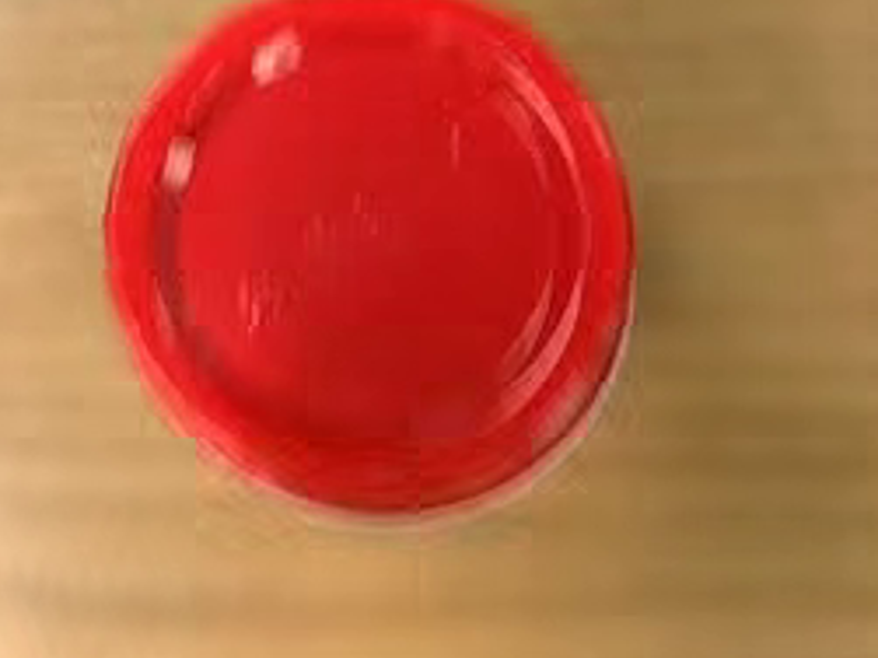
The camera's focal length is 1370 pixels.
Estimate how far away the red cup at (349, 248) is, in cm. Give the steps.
Actual size ≈ 6.2 cm
Opposite edges: (110, 248), (631, 248)
Apparent size = 631 - 110 = 521 px
Depth = focal length · actual size / apparent size = 1370 · 6.2 / 521 = 16.3 cm
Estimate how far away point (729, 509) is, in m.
0.263
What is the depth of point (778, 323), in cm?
26.8
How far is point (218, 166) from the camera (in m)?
0.161
